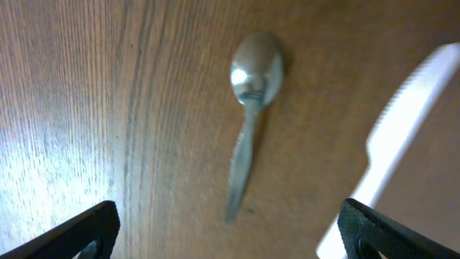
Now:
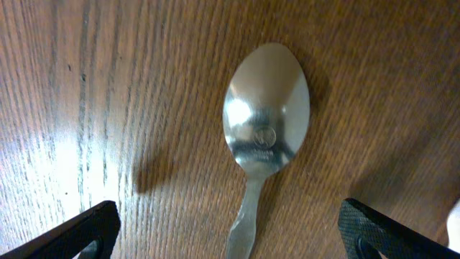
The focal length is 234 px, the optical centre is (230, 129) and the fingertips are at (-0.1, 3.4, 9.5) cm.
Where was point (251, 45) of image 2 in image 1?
[247, 33]
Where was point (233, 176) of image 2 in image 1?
[235, 120]
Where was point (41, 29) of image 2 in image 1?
[116, 21]
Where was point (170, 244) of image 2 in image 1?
[189, 177]
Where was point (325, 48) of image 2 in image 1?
[291, 35]
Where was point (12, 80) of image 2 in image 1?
[91, 54]
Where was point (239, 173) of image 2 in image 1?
[239, 116]
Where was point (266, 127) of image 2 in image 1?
[257, 81]
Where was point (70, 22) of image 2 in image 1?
[135, 17]
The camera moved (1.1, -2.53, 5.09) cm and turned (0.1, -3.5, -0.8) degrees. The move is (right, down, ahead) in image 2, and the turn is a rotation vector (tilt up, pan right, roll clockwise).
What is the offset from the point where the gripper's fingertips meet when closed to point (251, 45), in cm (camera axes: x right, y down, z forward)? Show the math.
Same point in image 1: (247, 33)
Lens distortion: small
With the camera's turn undone = (247, 33) rotated by (-0.1, 3.5, 0.8) degrees = (263, 33)
Parallax in x = 263 - 251 = 12 px
Pixels from centre = 263 - 230 = 33 px
Depth = (focal length * move right - pixels from centre * move ahead) / parallax = (234 * 1.1 - 33 * 5.09) / 12 = (257.4 - 167.97) / 12 = 89.43 / 12 = 7.5 cm
Right of the camera = (x - centre x) * depth / focal length = (251 - 230) * 7.5 / 234 = 0.7 cm
Down from the camera = (y - centre y) * depth / focal length = (45 - 129) * 7.5 / 234 = -2.7 cm
Offset = (right, down, depth) - fingertips = (0.7, -2.7, 7.5) - (-0.1, 3.4, 9.5) = (0.8, -6.1, -2.0) cm
Between the fingers? no
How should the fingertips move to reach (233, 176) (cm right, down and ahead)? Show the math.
Same point in image 1: (235, 120)
Lens distortion: small
With the camera's turn undone = (235, 120) rotated by (-0.1, 3.5, 0.8) degrees = (249, 121)
Parallax in y = 121 - 176 = -55 px
Pixels from centre = 121 - 129 = -8 px
Depth = (focal length * move down - pixels from centre * move ahead) / parallax = (234 * (-2.53) - (-8) * 5.09) / (-55) = (-592.02 - (-40.72)) / (-55) = -551.3 / (-55) = 10.0 cm
Right of the camera = (x - centre x) * depth / focal length = (233 - 230) * 10.0 / 234 = 0.1 cm
Down from the camera = (y - centre y) * depth / focal length = (176 - 129) * 10.0 / 234 = 2.0 cm
Offset = (right, down, depth) - fingertips = (0.1, 2.0, 10.0) - (-0.1, 3.4, 9.5) = (0.2, -1.4, 0.5) cm
Between the fingers? maybe
